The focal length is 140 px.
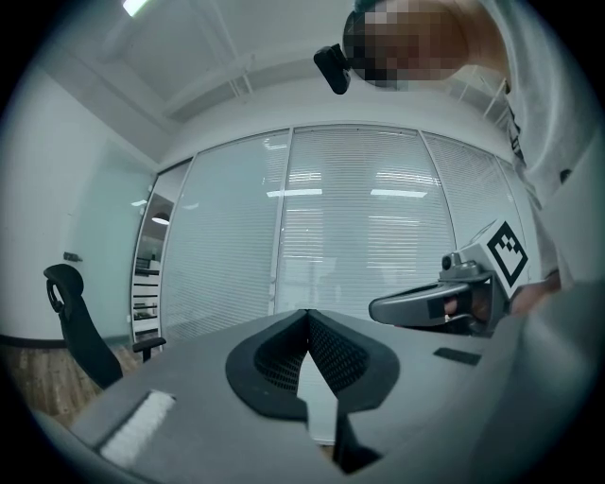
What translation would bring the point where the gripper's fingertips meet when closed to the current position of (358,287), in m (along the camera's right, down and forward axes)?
(0.278, 0.189, 0.591)

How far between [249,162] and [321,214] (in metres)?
0.752

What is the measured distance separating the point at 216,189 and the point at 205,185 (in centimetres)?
16.9

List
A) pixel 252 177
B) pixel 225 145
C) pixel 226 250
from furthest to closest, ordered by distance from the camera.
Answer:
pixel 225 145, pixel 252 177, pixel 226 250

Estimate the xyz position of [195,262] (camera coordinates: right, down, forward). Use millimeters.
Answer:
(-799, 152, 895)

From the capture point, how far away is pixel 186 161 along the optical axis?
1.259m

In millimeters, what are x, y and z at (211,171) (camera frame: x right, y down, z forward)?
(-839, -636, 1081)

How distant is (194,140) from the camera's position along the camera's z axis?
50.65 inches

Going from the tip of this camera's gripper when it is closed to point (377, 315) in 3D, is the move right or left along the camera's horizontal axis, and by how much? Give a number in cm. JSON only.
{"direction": "right", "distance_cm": 6.8}

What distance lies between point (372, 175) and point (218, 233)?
1.111 metres

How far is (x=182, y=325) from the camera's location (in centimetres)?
79.5

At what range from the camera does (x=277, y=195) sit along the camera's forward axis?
2.943 ft

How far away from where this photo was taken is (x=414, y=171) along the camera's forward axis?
0.777 meters

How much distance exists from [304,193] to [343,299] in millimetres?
663

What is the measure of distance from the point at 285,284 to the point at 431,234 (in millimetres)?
905

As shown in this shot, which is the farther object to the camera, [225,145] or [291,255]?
[225,145]

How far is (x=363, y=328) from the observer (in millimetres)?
70

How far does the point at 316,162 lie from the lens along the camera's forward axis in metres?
0.915

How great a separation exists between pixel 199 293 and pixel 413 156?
5.988 feet

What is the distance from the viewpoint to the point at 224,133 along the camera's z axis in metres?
1.169

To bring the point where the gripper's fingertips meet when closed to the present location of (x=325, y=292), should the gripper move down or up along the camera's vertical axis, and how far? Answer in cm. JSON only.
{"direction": "down", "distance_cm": 21.6}

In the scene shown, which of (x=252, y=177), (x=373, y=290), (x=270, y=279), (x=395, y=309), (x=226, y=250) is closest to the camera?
(x=395, y=309)

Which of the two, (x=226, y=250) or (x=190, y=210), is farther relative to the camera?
(x=190, y=210)

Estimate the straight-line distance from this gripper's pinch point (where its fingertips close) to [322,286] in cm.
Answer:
65.7

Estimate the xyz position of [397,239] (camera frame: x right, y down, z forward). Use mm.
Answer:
(523, -11, 715)

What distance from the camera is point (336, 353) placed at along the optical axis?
0.225 feet

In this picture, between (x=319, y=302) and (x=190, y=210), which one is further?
(x=190, y=210)
